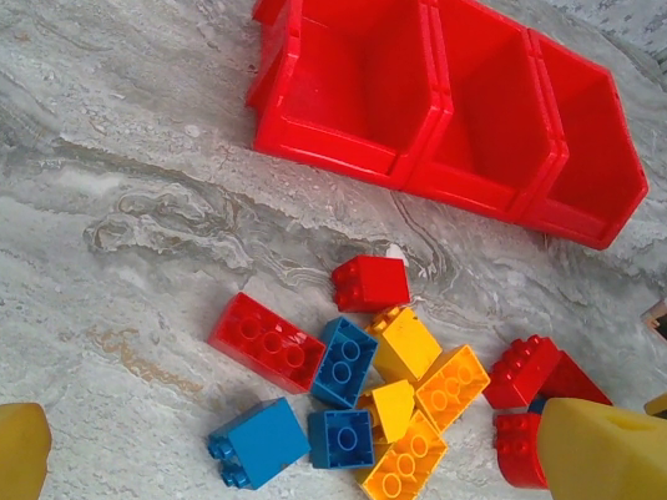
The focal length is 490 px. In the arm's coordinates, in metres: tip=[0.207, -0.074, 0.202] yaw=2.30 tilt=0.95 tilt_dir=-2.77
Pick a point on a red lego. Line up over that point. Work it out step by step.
Red lego: pixel (251, 334)
Spot straight below the gripper: (127, 450)
Gap right in the picture ≈ 0.059 m
Gap up in the picture ≈ 0.064 m
Picture right, in the arm's axes = (cos(yaw), sin(yaw)) = (cos(2.30), sin(2.30)) = (-0.666, 0.746)
Picture up, in the arm's axes = (-sin(yaw), cos(yaw)) = (-0.746, -0.666)
Move = gap right × picture right + gap up × picture up = 0.059 × (-0.666, 0.746) + 0.064 × (-0.746, -0.666) = (-0.087, 0.001) m
New position = tip + move = (0.207, -0.074) + (-0.087, 0.001) = (0.120, -0.073) m
Length of the move = √((-0.087)² + 0.001²) = 0.087 m
Lined up before moving (within 0.02 m)? 0.087 ≥ 0.02, so no
